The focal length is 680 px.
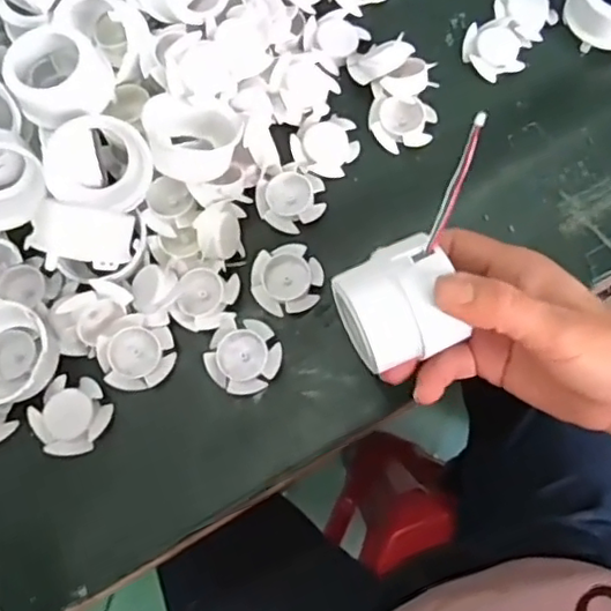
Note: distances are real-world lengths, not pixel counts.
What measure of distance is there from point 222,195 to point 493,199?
163mm

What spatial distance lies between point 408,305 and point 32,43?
9.81 inches

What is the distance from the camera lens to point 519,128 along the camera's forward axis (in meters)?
0.409

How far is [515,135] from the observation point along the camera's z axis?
0.408m

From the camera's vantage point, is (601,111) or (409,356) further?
(601,111)

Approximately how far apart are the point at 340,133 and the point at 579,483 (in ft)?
1.127

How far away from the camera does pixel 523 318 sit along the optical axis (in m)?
0.279

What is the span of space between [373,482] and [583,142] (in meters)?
0.633

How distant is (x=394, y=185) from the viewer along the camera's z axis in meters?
0.411

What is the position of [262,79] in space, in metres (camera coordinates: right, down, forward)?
(-0.024, -0.135, 0.395)

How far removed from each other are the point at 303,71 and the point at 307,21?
43 mm

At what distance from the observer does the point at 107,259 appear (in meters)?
0.367

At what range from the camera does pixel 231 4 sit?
1.286 ft

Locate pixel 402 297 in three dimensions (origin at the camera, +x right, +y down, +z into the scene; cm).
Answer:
(4.3, -0.5, 29.2)

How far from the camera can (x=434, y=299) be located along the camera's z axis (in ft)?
0.948

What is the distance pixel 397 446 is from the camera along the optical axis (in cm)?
105.8

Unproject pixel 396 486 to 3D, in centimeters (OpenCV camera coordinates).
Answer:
(11.3, 21.6, 83.6)

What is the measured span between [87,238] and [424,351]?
0.187 meters

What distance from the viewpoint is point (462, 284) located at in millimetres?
283
